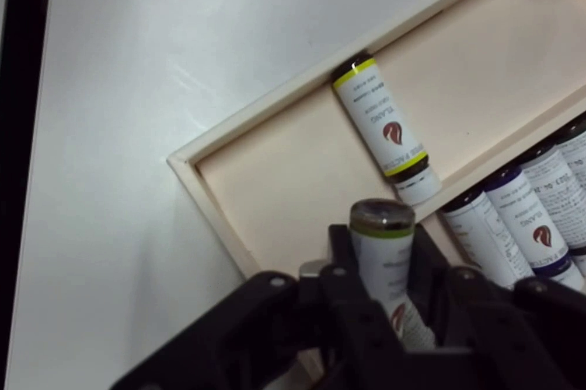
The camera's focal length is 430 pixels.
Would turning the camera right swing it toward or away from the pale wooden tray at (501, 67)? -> toward
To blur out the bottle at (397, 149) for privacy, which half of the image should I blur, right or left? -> right
